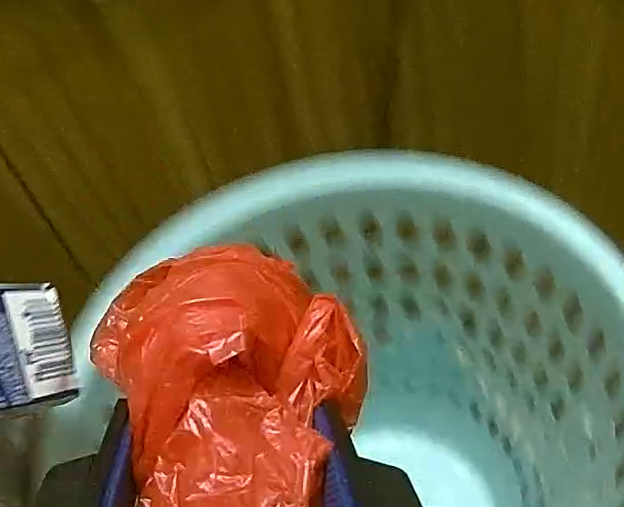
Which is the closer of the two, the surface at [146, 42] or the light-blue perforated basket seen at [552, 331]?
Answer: light-blue perforated basket seen at [552, 331]
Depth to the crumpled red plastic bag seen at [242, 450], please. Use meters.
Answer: 0.095
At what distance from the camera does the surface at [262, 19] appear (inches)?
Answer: 19.7
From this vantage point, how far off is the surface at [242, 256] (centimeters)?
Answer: 12.4
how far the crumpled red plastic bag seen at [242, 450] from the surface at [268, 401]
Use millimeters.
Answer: 11
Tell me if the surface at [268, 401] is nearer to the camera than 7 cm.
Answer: No.
